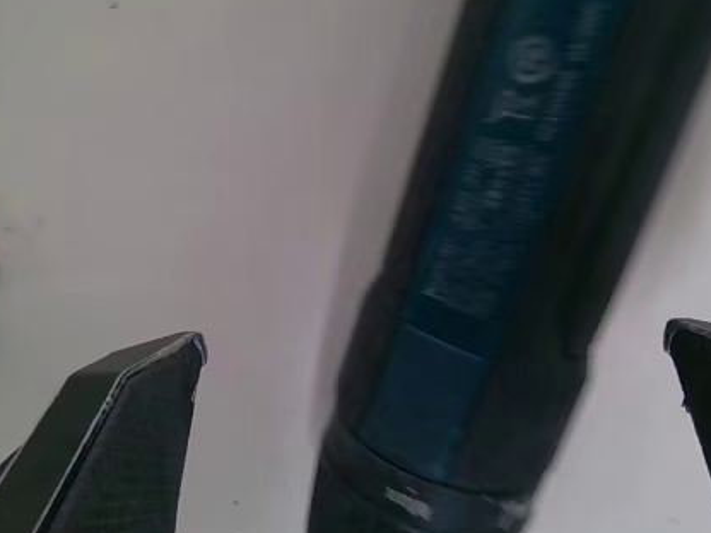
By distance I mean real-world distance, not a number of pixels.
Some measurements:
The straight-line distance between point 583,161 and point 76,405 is 6.9 cm.
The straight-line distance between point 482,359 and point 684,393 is 3.2 cm.
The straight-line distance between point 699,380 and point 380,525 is 5.3 cm.
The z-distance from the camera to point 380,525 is 10.6 cm.
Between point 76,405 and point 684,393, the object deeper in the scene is point 684,393.
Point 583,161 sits 8.9 cm from the camera.
